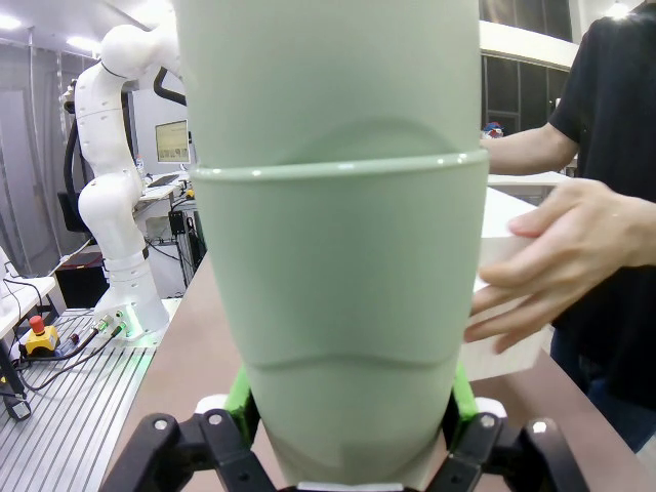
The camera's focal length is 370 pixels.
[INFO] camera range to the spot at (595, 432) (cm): 33
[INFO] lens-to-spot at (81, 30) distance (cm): 316
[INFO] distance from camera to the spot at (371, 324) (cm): 7
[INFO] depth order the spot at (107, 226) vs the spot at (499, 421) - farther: spot at (107, 226)
